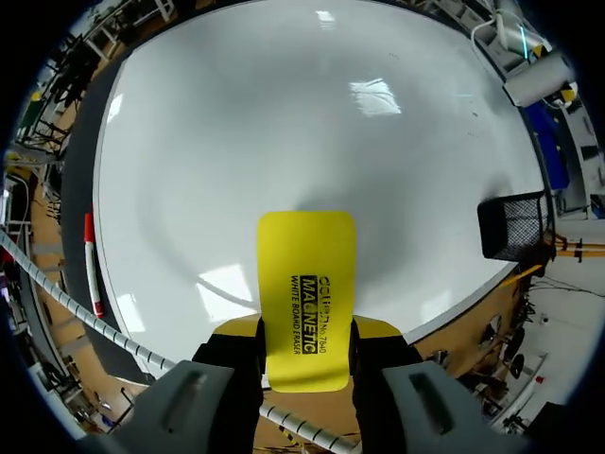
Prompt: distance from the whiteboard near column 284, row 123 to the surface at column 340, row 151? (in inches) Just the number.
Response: 2.3

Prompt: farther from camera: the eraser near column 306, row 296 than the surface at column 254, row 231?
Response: no

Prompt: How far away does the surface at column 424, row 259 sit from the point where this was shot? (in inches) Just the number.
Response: 6.9

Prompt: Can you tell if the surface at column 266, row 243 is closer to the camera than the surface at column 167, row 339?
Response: yes

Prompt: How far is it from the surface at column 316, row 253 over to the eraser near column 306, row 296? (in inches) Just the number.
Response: 0.9

